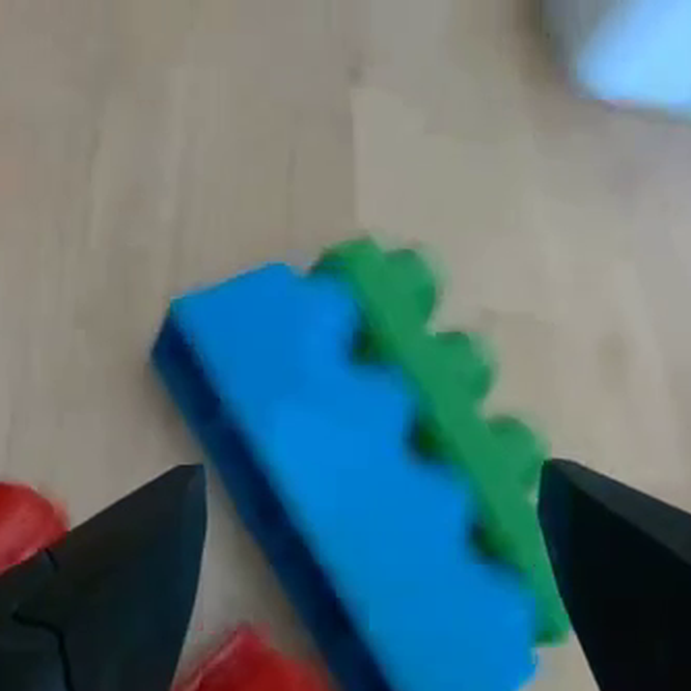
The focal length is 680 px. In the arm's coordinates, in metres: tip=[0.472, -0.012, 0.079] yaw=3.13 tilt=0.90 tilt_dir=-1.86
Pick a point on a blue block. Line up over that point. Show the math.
Blue block: at (345, 519)
Going straight down, the gripper lands at: (243, 589)
Gap right in the picture ~ 0.017 m
Gap up in the picture ~ 0.012 m
Picture right, in the arm's axes = (cos(yaw), sin(yaw)) = (cos(3.13), sin(3.13)) = (-1.000, 0.012)
Picture up, in the arm's axes = (-sin(yaw), cos(yaw)) = (-0.012, -1.000)
Move = gap right * picture right + gap up * picture up = 0.017 * (-1.000, 0.012) + 0.012 * (-0.012, -1.000) = (-0.017, -0.012) m
Target = tip + move = (0.472, -0.012) + (-0.017, -0.012) = (0.455, -0.024) m
Length of the move = sqrt((-0.017)**2 + (-0.012)**2) = 0.021 m
Lined up already (within 0.02 m)? 0.021 >= 0.02, so no
